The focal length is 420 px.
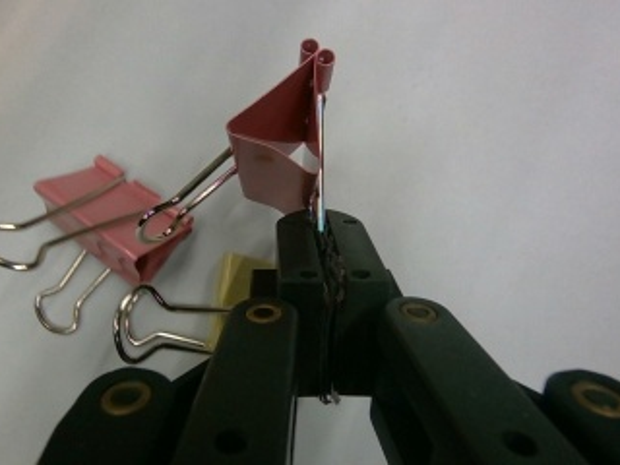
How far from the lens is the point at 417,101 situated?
14.7 centimetres

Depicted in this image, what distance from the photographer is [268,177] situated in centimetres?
10.3

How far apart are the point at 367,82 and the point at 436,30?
0.032 meters

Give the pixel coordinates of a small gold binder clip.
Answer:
(235, 291)

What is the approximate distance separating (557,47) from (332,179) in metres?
0.090

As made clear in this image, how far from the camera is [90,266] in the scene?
0.135 metres

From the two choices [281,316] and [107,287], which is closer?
[281,316]

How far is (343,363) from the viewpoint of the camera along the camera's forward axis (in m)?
0.082

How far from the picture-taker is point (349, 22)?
15.5cm

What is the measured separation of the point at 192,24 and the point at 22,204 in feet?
0.300

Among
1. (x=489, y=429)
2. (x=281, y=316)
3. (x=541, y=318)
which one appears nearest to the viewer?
(x=489, y=429)

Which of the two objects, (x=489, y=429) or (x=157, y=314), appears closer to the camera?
(x=489, y=429)

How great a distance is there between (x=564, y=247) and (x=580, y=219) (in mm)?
10

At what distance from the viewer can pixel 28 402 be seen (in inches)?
4.96

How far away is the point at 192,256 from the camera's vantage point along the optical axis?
0.136 meters

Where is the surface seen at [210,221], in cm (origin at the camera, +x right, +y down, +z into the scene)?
(-3.3, -0.4, 13.9)

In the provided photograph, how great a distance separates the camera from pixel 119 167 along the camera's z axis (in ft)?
0.448

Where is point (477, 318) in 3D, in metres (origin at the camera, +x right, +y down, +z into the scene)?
(0.050, 0.026, 0.130)

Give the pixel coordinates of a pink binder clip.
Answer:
(283, 146)
